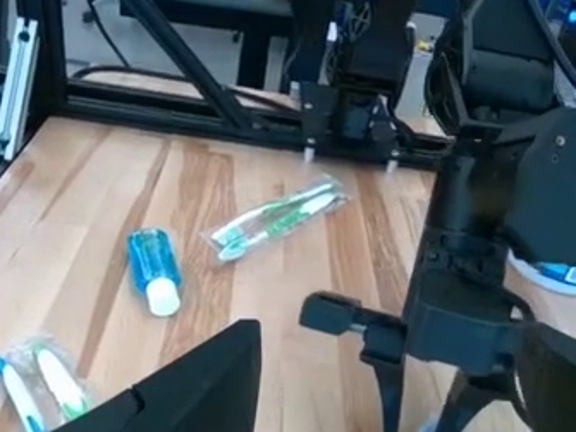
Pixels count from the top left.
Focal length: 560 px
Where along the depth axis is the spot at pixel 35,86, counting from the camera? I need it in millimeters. 661 mm.
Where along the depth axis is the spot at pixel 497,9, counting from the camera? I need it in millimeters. 341 mm.
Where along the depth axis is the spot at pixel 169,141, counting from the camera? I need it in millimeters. 686 mm.
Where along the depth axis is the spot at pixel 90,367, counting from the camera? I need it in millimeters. 394 mm.
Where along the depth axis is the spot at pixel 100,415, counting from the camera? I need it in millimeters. 70 mm.
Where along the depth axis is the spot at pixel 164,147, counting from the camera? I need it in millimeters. 672 mm.
